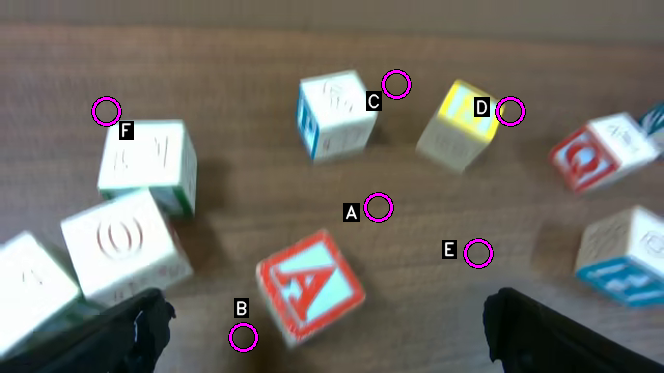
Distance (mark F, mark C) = 0.168 m.
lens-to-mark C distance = 0.217 m.
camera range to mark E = 0.169 m.
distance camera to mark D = 0.221 m.
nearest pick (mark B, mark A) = Mark B.
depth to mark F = 0.176 m.
